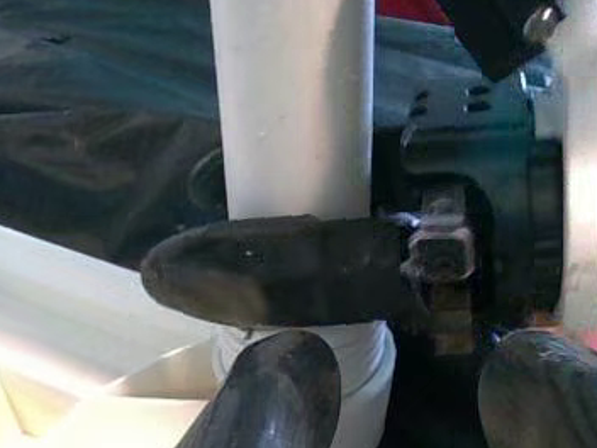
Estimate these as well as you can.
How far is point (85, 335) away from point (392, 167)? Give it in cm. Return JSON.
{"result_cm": 12.2}
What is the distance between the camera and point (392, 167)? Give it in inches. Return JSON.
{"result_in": 6.1}
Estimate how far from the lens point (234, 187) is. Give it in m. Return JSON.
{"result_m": 0.156}
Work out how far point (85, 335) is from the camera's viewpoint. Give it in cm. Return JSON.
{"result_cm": 22.1}
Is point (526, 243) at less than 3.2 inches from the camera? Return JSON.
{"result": false}
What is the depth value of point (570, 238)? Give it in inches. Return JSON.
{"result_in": 5.1}
